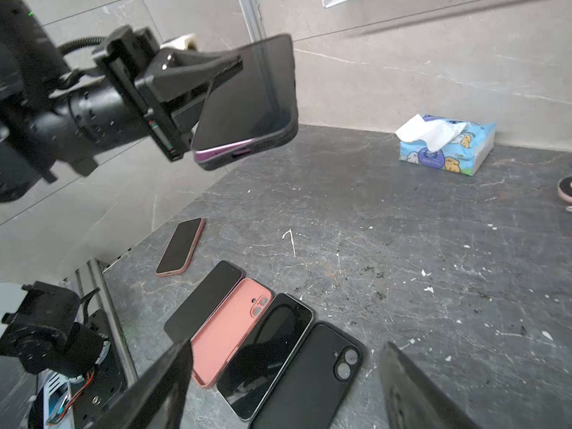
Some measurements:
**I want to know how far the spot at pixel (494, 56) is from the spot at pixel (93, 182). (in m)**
0.888 m.

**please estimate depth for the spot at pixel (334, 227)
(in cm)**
45.9 cm.

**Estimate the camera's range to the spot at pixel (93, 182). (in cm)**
60.1 cm.

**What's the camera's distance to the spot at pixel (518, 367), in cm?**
24.9 cm.

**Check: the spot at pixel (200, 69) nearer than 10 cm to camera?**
Nope.

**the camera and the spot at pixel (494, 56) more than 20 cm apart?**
Yep.

